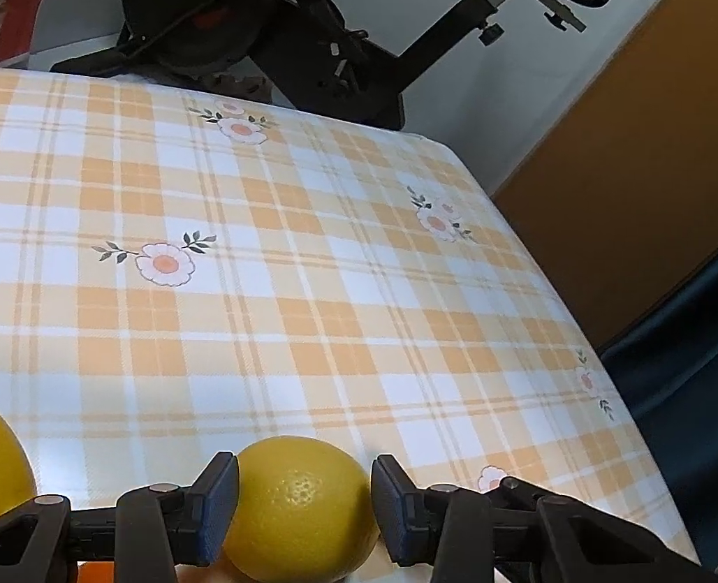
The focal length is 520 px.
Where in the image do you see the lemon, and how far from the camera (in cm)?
(298, 544), 14.2 cm

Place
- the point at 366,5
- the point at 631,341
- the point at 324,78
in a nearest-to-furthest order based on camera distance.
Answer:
1. the point at 631,341
2. the point at 324,78
3. the point at 366,5

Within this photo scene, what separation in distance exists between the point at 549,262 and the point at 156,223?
26.74 inches

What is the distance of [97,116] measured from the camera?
12.15 inches

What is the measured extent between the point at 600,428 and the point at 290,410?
258mm

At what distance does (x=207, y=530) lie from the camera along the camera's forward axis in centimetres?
9.6

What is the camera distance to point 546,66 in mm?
1161

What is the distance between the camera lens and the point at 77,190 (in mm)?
258

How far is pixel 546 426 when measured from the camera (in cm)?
32.9

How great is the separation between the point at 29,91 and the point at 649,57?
0.739 metres

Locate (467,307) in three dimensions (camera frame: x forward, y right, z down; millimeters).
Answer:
(370, 78, 11)

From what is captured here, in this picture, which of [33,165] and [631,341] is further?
[631,341]

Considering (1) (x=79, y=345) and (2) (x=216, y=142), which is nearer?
(1) (x=79, y=345)

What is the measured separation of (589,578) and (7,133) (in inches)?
13.62

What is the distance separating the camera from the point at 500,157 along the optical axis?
1.332 metres

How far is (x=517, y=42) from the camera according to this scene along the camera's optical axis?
1.156 m

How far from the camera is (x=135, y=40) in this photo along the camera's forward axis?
1202mm

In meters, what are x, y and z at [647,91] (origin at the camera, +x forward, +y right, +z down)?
(0.627, 0.418, -0.292)
